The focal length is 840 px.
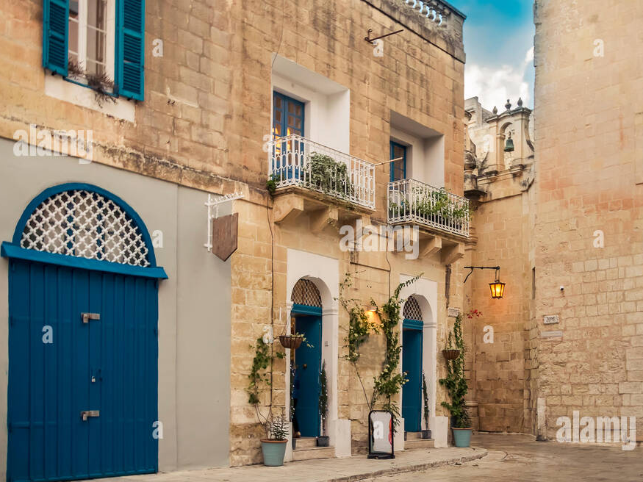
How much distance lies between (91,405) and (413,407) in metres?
8.09

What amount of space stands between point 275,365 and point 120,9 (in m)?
5.84

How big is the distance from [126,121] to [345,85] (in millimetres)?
5239

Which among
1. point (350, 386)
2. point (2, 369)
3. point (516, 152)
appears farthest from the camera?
point (516, 152)

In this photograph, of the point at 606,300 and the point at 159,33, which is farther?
the point at 606,300

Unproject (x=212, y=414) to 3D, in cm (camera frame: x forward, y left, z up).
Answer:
(1248, 162, -257)

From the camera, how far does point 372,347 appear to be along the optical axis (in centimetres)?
1584

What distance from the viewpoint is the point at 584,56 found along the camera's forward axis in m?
20.2

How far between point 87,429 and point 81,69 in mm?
4737

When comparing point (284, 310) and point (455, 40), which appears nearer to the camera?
point (284, 310)

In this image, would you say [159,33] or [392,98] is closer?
[159,33]

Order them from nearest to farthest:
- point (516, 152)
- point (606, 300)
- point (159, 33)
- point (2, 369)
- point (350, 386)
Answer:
point (2, 369)
point (159, 33)
point (350, 386)
point (606, 300)
point (516, 152)

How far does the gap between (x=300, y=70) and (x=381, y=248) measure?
149 inches

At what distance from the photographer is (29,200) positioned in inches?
415

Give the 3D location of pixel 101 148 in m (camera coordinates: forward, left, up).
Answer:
(11.47, 2.93, 1.22)

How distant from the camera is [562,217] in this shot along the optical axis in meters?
20.2

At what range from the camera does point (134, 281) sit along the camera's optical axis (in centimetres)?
1173

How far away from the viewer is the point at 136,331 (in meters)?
11.7

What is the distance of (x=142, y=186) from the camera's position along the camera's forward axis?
12.0 meters

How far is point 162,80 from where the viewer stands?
1247 centimetres

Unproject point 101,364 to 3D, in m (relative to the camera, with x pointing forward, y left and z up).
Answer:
(11.19, 2.89, -1.63)

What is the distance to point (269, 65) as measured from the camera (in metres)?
14.3

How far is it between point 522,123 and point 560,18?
474 cm
